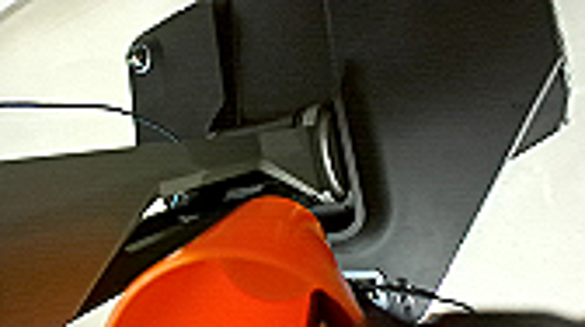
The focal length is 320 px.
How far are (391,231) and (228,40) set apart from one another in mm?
402

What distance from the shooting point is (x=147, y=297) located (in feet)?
0.39

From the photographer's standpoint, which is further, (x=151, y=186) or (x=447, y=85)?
(x=447, y=85)

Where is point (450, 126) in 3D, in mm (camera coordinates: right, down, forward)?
(180, -41, 356)

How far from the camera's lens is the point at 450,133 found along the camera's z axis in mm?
356

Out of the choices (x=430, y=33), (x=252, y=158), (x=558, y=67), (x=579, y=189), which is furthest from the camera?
(x=579, y=189)

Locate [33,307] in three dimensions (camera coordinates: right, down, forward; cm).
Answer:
(-9.9, 5.5, 12.0)

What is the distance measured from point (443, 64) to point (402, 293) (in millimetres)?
273

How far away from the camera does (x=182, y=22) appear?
0.55 meters

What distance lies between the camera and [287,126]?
1.165 ft

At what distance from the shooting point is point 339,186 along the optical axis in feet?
1.14

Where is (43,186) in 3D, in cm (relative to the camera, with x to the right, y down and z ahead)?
(-9.9, 0.9, 12.5)

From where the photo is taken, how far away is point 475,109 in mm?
347

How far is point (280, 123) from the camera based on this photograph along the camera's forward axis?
1.205 ft

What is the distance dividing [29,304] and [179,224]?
0.11 m

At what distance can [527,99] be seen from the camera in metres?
0.33

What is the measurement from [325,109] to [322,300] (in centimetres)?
28.2

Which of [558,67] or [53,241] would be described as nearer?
[53,241]

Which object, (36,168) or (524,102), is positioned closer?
(36,168)

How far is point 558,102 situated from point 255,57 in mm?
405

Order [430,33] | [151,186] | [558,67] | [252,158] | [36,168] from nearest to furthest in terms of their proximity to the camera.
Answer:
[36,168] → [151,186] → [252,158] → [558,67] → [430,33]

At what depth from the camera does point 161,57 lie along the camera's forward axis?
57.2 centimetres

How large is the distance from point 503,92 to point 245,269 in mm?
332
